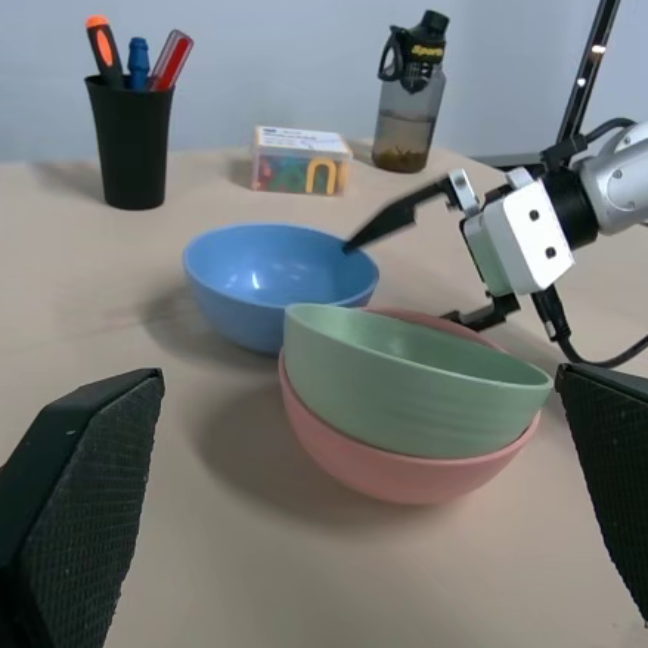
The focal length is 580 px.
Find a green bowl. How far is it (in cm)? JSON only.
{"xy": [408, 388], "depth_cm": 23.4}
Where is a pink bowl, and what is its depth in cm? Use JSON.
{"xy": [391, 477], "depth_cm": 25.7}
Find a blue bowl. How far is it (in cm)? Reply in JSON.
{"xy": [247, 270], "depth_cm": 44.9}
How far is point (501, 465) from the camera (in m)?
0.266
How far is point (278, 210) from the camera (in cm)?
64.6
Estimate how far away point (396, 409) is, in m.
0.240
